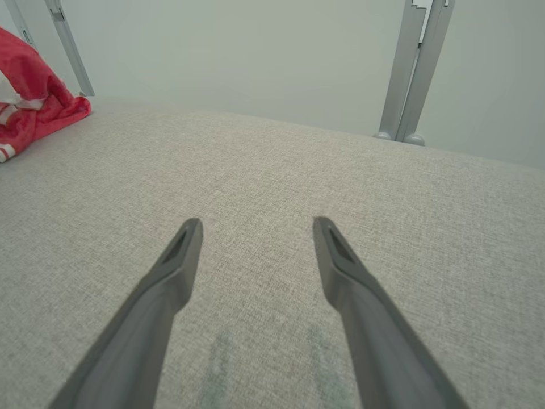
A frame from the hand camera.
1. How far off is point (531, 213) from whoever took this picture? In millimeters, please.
Around 205 mm
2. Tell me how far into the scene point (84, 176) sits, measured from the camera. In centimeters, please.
Around 25.1 cm
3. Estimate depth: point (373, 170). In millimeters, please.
Around 248 mm
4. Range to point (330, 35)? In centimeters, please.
Around 51.2 cm
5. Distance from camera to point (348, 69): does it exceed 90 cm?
No
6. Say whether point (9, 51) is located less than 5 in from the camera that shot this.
No
